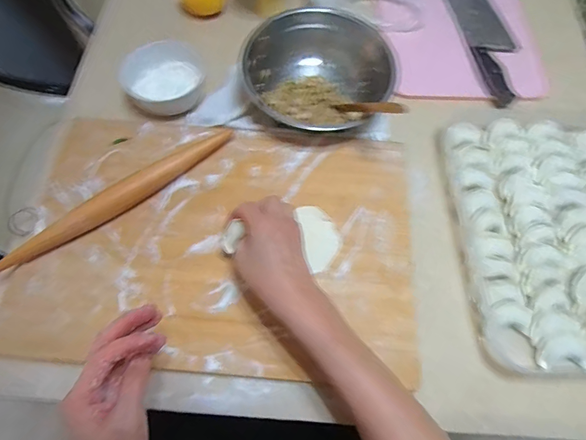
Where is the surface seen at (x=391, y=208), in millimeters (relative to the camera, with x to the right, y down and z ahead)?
(126, -14, 469)

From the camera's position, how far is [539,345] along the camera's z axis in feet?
1.34

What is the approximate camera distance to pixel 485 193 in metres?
0.47

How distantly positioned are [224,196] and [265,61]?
0.22m

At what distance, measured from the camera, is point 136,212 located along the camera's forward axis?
17.62 inches

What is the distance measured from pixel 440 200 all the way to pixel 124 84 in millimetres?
466

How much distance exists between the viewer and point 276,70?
1.795 ft

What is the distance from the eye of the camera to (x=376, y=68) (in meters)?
0.52

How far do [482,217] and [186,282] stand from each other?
1.221ft

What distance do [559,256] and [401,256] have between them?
189 mm

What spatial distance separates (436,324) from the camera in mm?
415

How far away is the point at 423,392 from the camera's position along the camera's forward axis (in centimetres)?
38.2

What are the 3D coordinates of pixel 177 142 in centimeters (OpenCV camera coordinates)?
(-15.7, -10.5, 48.8)

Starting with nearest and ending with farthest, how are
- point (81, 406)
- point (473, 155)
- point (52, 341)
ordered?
1. point (81, 406)
2. point (52, 341)
3. point (473, 155)

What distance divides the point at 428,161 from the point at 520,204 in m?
0.13

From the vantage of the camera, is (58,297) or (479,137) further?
(479,137)

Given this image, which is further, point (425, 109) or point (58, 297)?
point (425, 109)

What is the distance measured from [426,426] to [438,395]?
0.09 metres

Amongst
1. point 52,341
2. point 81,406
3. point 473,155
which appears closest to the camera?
point 81,406

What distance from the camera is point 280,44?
52.9 centimetres

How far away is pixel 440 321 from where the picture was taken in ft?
1.37

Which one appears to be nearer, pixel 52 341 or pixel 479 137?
pixel 52 341

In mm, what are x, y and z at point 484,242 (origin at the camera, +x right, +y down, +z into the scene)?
(235, 27, 453)
